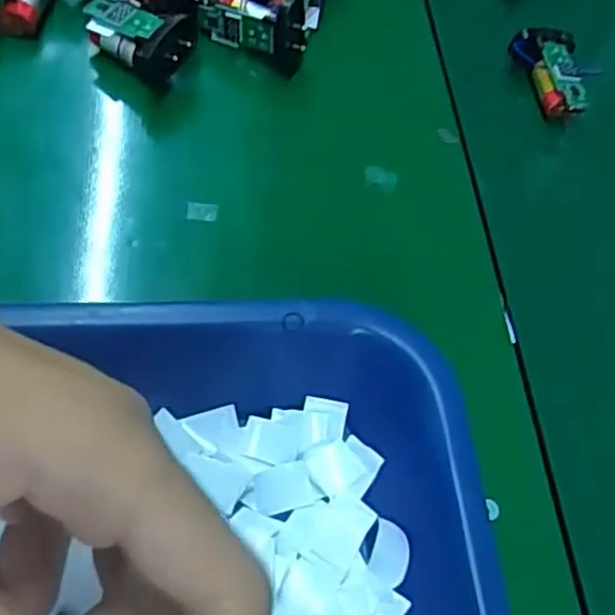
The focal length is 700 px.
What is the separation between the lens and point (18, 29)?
317mm

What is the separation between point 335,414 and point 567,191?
1.023 metres

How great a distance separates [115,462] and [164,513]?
0.043 ft

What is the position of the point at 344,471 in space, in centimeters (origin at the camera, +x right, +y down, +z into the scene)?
(1.2, 5.6, 24.1)

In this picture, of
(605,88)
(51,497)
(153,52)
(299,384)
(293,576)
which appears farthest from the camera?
(605,88)

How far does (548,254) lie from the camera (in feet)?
3.581

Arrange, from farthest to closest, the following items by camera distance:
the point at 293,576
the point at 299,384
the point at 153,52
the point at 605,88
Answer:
the point at 605,88 → the point at 153,52 → the point at 299,384 → the point at 293,576

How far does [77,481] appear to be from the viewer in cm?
11.9

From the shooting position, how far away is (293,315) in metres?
0.231

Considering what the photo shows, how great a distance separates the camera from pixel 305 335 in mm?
236

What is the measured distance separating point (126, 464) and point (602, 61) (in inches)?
42.14

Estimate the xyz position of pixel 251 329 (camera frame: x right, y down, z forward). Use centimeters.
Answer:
(-1.9, 0.7, 23.4)

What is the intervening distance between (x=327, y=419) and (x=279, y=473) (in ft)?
0.086

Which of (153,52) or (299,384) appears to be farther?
(153,52)

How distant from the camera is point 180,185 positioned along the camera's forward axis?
2.023 ft

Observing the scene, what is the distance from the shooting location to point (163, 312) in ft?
0.742

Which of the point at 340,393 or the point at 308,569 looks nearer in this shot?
the point at 308,569

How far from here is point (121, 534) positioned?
0.123 meters

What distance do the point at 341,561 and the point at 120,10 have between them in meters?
0.246

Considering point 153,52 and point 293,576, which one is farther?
point 153,52

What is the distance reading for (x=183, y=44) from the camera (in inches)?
11.94

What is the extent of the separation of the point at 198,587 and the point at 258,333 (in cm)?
11.6

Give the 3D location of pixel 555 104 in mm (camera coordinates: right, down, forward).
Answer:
(119, -97, 343)
